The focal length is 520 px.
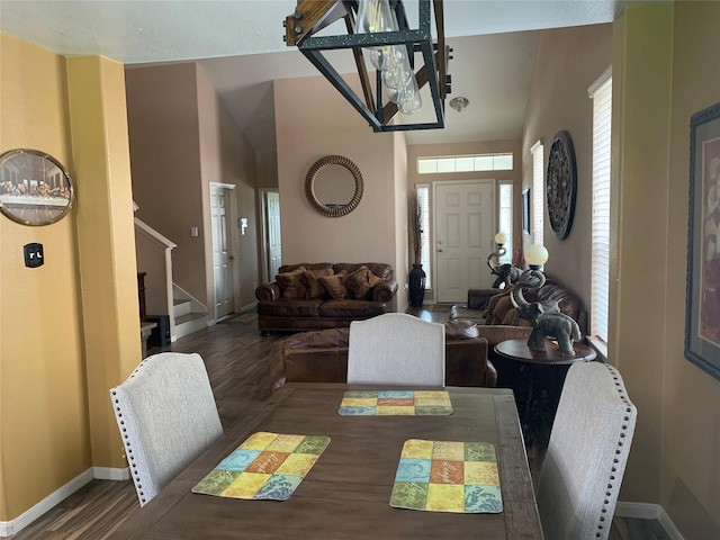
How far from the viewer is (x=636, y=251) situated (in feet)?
7.61

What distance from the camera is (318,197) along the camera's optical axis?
711 centimetres

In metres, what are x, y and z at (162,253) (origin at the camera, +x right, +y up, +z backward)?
(-2.39, 0.20, -6.34)

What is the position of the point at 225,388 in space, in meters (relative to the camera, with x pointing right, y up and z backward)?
(-1.15, -1.02, -4.50)

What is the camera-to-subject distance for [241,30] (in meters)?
2.40

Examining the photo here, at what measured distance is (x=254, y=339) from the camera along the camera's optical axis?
21.1 ft

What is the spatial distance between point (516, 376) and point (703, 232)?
1.64m

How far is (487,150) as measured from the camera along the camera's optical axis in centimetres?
838

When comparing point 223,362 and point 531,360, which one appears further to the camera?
point 223,362

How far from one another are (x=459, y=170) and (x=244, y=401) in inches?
224

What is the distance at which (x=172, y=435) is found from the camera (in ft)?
5.08

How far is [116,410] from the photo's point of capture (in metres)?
1.41

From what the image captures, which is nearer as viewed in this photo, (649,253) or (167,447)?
(167,447)

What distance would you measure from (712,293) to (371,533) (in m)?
1.47

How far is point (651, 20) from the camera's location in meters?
2.23

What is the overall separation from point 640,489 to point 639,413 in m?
0.36

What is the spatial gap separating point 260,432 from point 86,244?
176cm

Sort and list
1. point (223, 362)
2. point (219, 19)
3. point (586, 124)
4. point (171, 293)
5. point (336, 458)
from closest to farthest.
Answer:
1. point (336, 458)
2. point (219, 19)
3. point (586, 124)
4. point (223, 362)
5. point (171, 293)

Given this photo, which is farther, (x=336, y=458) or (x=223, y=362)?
(x=223, y=362)

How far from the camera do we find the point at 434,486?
4.14 feet

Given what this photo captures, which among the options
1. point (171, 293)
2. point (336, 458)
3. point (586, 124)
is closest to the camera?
point (336, 458)

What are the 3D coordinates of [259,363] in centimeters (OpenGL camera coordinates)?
(-101, -95, -528)

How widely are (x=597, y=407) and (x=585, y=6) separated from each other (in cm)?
176
